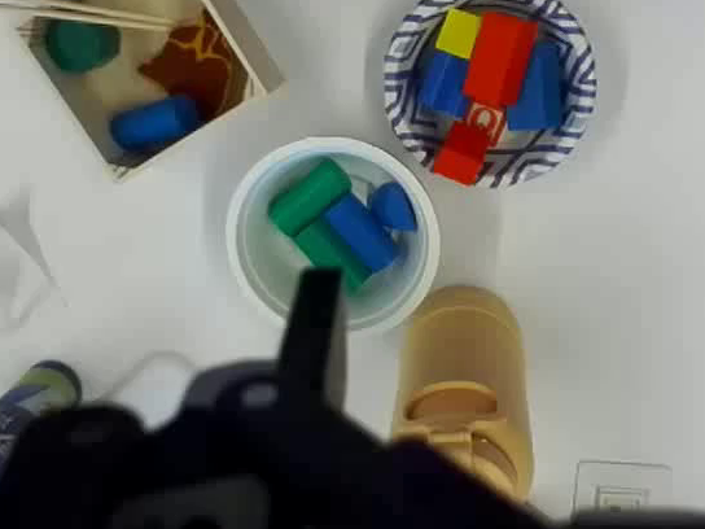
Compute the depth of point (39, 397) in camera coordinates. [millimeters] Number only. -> 763
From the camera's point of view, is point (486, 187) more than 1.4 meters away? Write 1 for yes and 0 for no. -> 0
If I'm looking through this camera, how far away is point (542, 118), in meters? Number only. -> 0.660
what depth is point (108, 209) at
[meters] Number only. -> 0.764
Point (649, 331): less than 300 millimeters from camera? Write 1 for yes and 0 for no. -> 0
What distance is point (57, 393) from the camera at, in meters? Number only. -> 0.780
